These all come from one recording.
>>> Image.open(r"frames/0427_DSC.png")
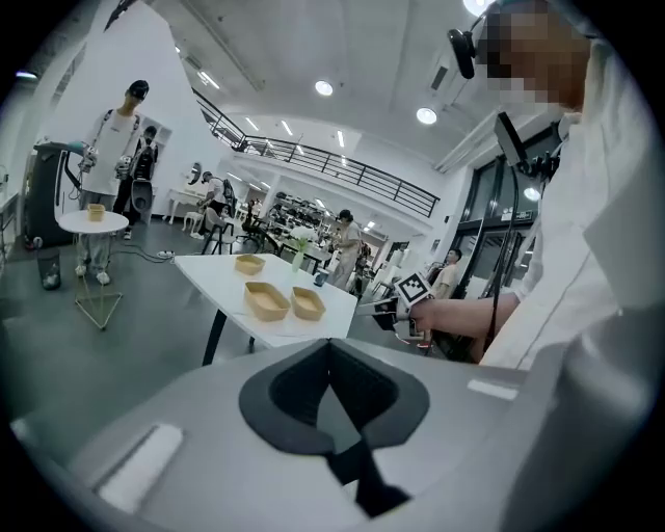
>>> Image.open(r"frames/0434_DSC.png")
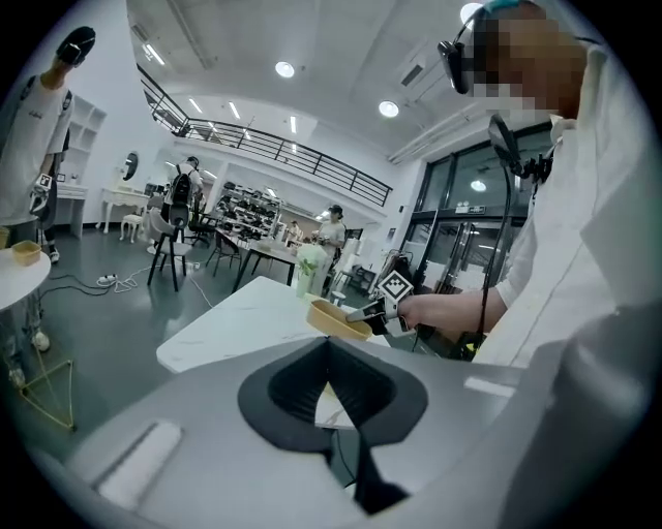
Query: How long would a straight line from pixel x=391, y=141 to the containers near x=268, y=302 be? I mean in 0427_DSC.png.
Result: 5.62 meters
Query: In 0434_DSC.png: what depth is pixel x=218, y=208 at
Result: 3.98 meters
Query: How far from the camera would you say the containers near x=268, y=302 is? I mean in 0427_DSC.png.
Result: 0.50 meters
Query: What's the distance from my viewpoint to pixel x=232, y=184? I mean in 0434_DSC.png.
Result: 3.99 meters
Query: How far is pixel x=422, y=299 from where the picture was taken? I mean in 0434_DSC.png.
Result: 0.34 meters
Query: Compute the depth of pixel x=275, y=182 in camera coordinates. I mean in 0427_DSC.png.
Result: 4.78 meters
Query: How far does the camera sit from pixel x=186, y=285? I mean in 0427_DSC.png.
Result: 1.38 meters
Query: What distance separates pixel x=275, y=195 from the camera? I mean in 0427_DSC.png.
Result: 4.97 meters
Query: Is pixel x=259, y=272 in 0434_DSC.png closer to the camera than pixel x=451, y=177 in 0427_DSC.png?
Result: Yes
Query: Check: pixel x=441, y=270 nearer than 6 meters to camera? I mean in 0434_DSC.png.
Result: Yes
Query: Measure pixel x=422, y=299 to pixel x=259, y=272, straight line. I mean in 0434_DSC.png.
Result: 2.82 meters
